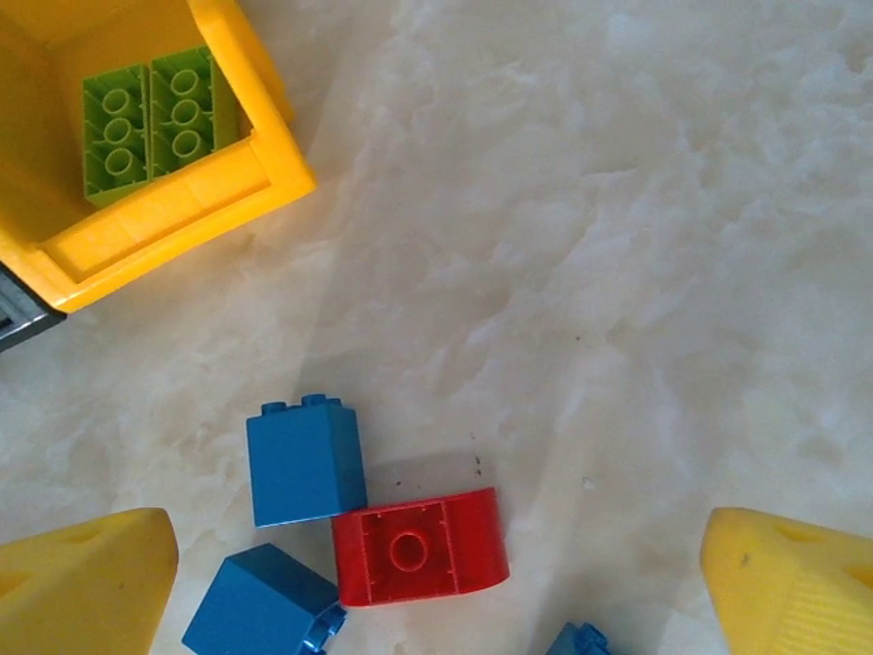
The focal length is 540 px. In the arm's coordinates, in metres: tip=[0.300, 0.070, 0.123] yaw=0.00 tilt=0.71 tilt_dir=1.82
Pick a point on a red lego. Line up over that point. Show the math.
Red lego: at (434, 546)
Spot straight below the gripper: (496, 496)
Offset right in the image ≈ -0.021 m
Offset up in the image ≈ -0.016 m
Image right, in the arm's axes = (cos(yaw), sin(yaw)) = (cos(0.00), sin(0.00)) = (1.000, 0.000)
Image up, in the arm's axes = (-sin(yaw), cos(yaw)) = (0.000, 1.000)
Move = offset right · image right + offset up · image up = -0.021 · (1.000, 0.000) + (-0.016) · (0.000, 1.000) = (-0.021, -0.016) m
New position = tip + move = (0.300, 0.070) + (-0.021, -0.016) = (0.279, 0.054) m
Length of the move = √((-0.021)² + (-0.016)²) = 0.026 m
Lined up before the move (within 0.02 m)? 0.026 ≥ 0.02, so no
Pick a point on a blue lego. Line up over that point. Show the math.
Blue lego: at (304, 446)
Spot straight below the gripper: (496, 496)
Offset right in the image ≈ -0.064 m
Offset up in the image ≈ 0.017 m
Image right, in the arm's axes = (cos(yaw), sin(yaw)) = (cos(0.00), sin(0.00)) = (1.000, 0.000)
Image up, in the arm's axes = (-sin(yaw), cos(yaw)) = (0.000, 1.000)
Move = offset right · image right + offset up · image up = -0.064 · (1.000, 0.000) + 0.017 · (0.000, 1.000) = (-0.064, 0.017) m
New position = tip + move = (0.300, 0.070) + (-0.064, 0.017) = (0.236, 0.087) m
Length of the move = √((-0.064)² + 0.017²) = 0.066 m
Lined up before the move (within 0.02 m)? 0.066 ≥ 0.02, so no
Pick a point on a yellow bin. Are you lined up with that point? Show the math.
Yellow bin: at (74, 251)
Spot straight below the gripper: (496, 496)
Offset right in the image ≈ -0.160 m
Offset up in the image ≈ 0.092 m
Image right, in the arm's axes = (cos(yaw), sin(yaw)) = (cos(0.00), sin(0.00)) = (1.000, 0.000)
Image up, in the arm's axes = (-sin(yaw), cos(yaw)) = (0.000, 1.000)
Move = offset right · image right + offset up · image up = -0.160 · (1.000, 0.000) + 0.092 · (0.000, 1.000) = (-0.160, 0.092) m
New position = tip + move = (0.300, 0.070) + (-0.160, 0.092) = (0.140, 0.162) m
Length of the move = √((-0.160)² + 0.092²) = 0.185 m
Lined up (within 0.02 m)? 0.185 ≥ 0.02, so no
